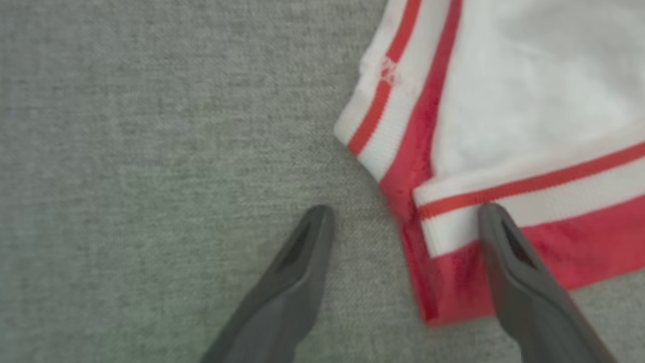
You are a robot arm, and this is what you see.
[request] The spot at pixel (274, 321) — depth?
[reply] around 7.5 cm
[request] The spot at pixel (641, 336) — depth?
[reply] around 9.1 cm
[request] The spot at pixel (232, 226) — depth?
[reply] around 9.8 cm
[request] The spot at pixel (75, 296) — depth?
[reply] around 9.8 cm
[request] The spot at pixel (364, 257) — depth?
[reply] around 9.6 cm
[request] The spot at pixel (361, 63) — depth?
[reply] around 10.0 cm
